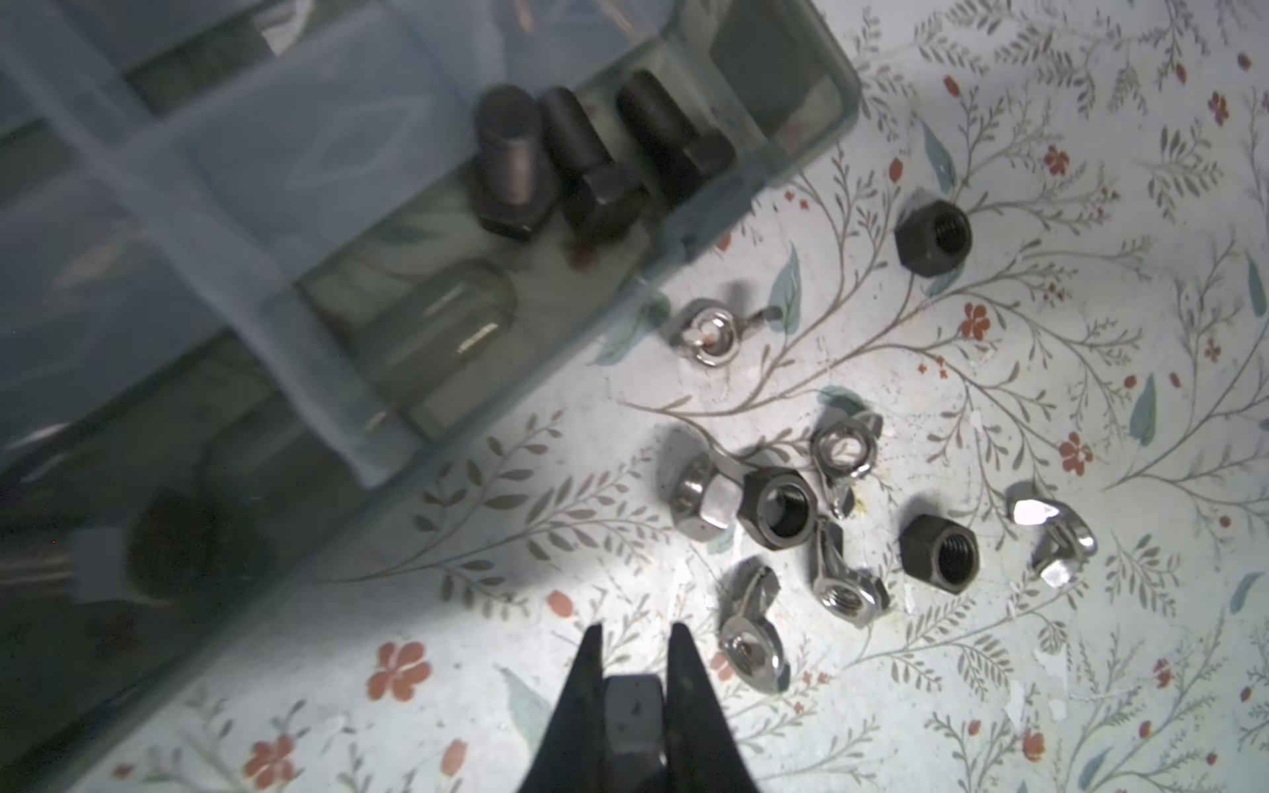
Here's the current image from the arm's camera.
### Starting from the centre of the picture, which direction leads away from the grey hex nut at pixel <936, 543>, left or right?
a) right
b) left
b

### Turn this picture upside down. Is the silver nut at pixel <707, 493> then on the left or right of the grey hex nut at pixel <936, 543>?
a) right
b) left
a

